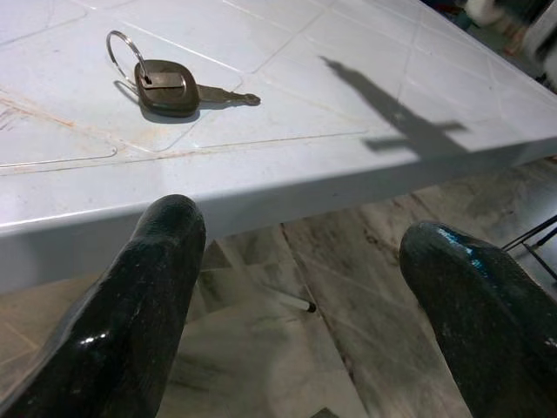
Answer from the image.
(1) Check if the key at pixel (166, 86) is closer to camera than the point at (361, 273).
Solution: Yes.
